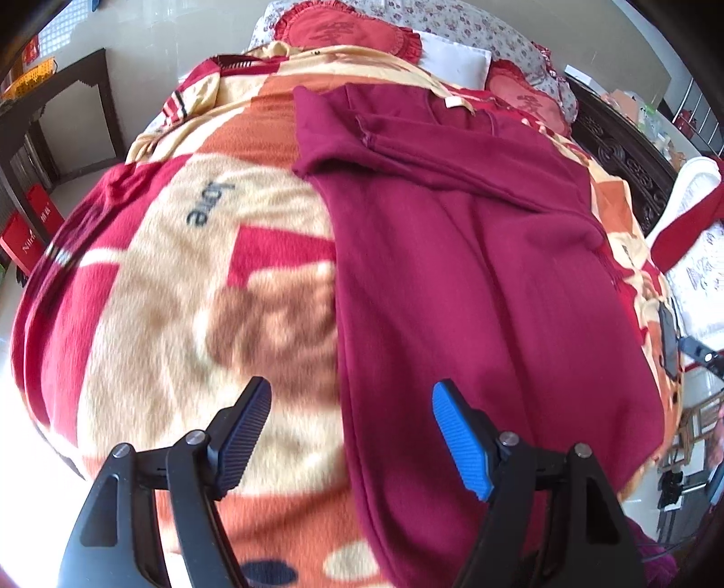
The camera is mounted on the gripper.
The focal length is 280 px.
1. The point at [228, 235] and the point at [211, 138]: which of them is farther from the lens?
The point at [211, 138] lies farther out.
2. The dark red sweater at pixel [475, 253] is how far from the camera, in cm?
Roughly 19.4 centimetres from the viewpoint.
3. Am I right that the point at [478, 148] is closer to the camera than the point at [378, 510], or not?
No
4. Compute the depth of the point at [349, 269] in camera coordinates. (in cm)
Around 17.6 centimetres.
